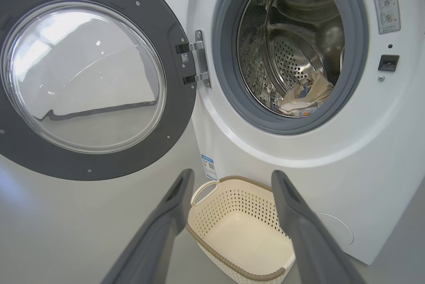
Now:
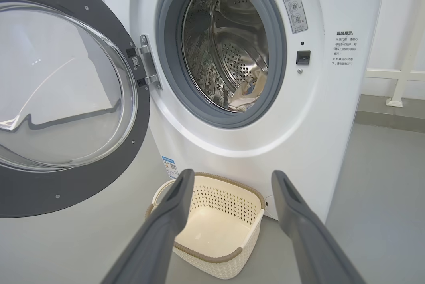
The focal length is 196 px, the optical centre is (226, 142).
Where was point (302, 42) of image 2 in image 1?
[389, 45]
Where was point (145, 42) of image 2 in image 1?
[200, 38]
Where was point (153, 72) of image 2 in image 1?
[204, 69]
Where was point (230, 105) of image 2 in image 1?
[280, 108]
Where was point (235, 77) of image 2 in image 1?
[284, 77]
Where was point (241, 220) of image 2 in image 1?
[280, 232]
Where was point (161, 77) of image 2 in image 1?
[212, 75]
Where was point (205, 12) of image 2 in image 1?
[261, 7]
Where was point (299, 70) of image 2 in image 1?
[381, 77]
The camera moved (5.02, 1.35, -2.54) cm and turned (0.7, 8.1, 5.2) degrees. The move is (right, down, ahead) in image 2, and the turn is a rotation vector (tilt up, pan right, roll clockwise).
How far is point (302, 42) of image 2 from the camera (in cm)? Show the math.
Match in image 1: (389, 45)
Lens distortion: too large to triangulate
Estimated depth ≈ 31.2 cm
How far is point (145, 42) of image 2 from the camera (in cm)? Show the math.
Match in image 1: (200, 38)
Lens distortion: small
Corrected for the turn = (200, 38) rotated by (-0.7, -8.1, -5.2) degrees = (162, 42)
Parallax in x = 162 − 145 = 17 px
Pixels from centre = 162 − 226 = -64 px
Depth = (focal length × move right − pixels from centre × move ahead) ÷ parallax = (196 × 5.02 − (-64) × (-2.54)) ÷ 17 = (983.92 − 162.56) ÷ 17 = 821.36 ÷ 17 = 48.3 cm
